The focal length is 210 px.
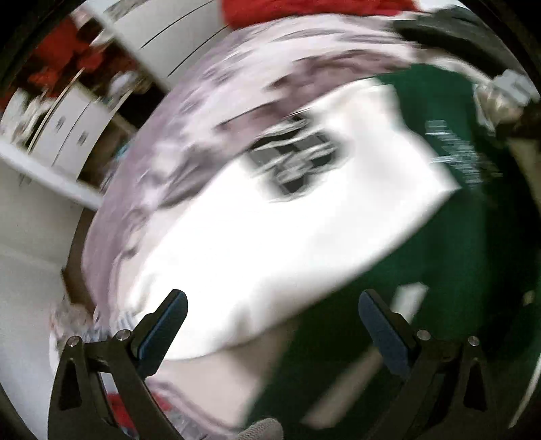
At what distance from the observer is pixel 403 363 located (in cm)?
6.0

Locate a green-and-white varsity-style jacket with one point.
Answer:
(271, 244)

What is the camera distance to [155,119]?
17.29 inches

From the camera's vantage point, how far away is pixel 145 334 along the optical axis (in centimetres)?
7.2
